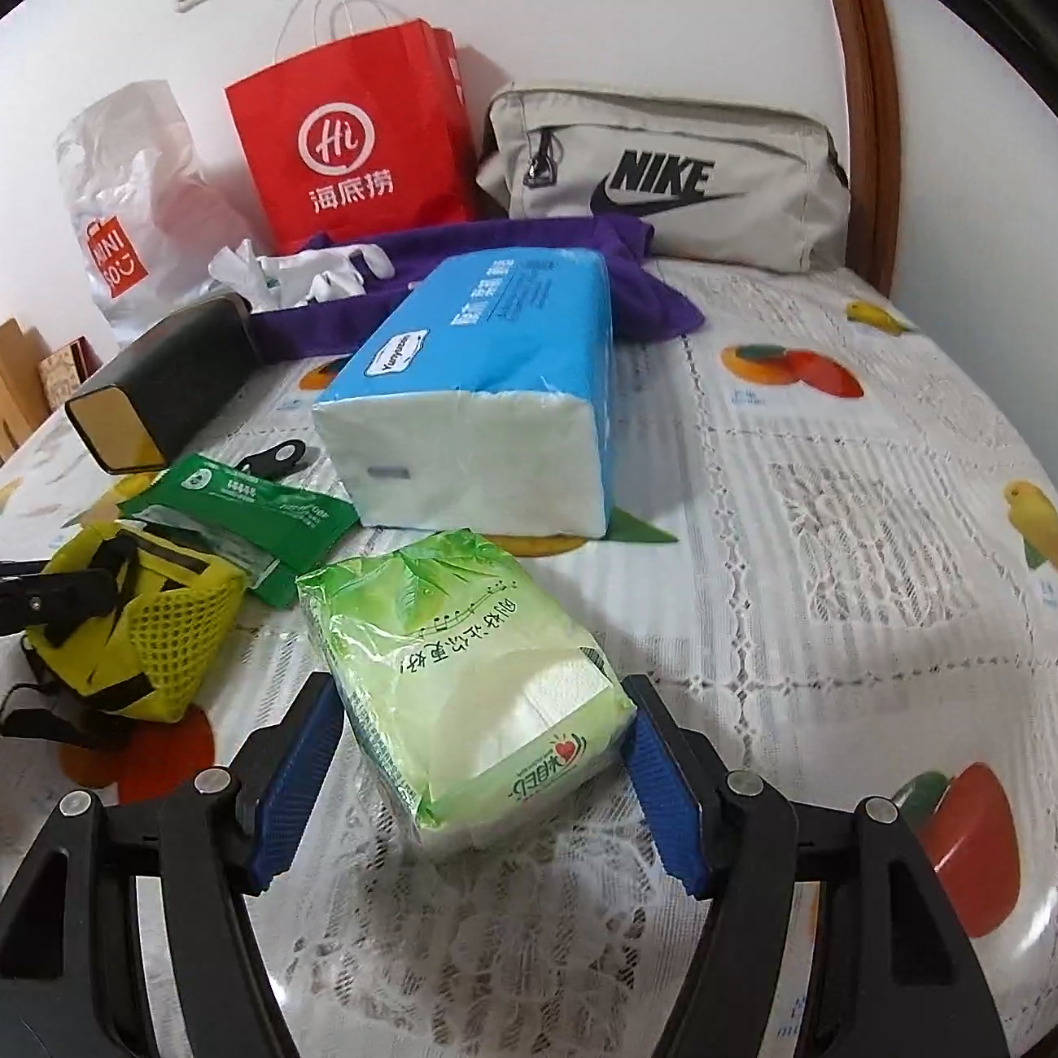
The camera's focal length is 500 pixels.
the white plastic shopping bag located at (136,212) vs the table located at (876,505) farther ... The white plastic shopping bag
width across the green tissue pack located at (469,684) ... 5.5 cm
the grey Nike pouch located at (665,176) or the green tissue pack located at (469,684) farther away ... The grey Nike pouch
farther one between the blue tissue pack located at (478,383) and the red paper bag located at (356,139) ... The red paper bag
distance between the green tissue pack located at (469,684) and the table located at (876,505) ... 16.9 cm
